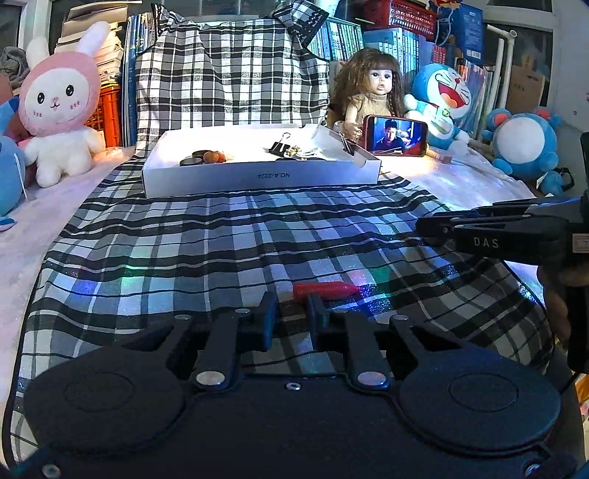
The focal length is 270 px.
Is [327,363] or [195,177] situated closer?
[327,363]

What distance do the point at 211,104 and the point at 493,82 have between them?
852mm

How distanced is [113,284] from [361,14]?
0.912 metres

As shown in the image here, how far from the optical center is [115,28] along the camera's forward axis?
1.199ft

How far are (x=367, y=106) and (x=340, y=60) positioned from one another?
0.637ft

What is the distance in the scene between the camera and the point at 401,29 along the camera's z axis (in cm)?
55.6

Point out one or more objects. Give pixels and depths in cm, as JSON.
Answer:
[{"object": "plaid cloth", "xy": [236, 243], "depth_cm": 22.5}]

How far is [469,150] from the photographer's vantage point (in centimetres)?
59.2

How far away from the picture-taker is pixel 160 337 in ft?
0.253

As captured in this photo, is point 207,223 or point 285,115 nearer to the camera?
point 207,223

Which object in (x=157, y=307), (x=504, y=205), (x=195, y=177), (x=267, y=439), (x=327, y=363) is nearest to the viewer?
(x=267, y=439)

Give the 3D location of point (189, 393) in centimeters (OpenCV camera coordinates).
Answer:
(-2.4, 3.8, 5.3)

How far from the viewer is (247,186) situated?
1.028 feet

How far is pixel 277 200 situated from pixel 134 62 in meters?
0.452

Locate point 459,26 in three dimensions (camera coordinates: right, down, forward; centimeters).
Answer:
(51.4, -63.4, 55.0)

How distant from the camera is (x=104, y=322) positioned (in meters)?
0.143

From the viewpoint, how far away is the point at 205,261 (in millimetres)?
206

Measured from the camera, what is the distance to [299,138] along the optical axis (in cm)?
52.4
